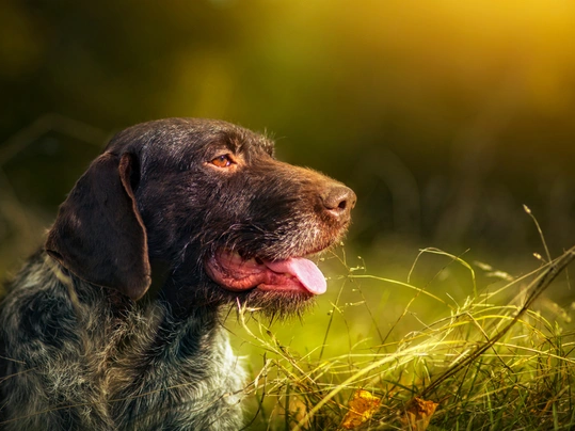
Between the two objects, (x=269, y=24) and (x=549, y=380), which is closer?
(x=549, y=380)

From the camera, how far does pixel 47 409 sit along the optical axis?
3004mm

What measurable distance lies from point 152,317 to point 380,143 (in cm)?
680

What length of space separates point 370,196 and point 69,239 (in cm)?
662

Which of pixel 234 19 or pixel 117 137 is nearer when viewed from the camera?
pixel 117 137

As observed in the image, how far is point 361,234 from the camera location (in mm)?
9360

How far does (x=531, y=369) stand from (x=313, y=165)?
21.6 feet

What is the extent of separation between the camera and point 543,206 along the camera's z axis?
8789 millimetres

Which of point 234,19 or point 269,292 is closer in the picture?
point 269,292

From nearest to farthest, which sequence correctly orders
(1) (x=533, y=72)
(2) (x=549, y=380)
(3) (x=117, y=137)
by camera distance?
1. (2) (x=549, y=380)
2. (3) (x=117, y=137)
3. (1) (x=533, y=72)

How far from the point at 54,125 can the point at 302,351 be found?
456 centimetres

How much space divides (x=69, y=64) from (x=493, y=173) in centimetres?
534

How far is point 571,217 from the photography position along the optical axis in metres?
8.26

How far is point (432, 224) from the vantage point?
896cm

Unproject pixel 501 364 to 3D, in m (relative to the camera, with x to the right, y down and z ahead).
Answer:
(0.89, 0.61, 3.07)

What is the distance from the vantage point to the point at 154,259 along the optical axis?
3399 mm

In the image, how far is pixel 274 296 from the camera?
3.32 metres

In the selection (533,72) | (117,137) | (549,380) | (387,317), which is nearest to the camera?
(549,380)

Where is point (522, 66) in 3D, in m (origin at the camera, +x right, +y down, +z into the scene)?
(2.77, -1.75, 8.78)

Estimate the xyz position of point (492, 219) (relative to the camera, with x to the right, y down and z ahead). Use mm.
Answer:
(2350, 43, 8544)

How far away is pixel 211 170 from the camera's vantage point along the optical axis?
3.47 meters

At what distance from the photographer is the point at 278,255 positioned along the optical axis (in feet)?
11.0

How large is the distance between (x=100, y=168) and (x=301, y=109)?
650cm
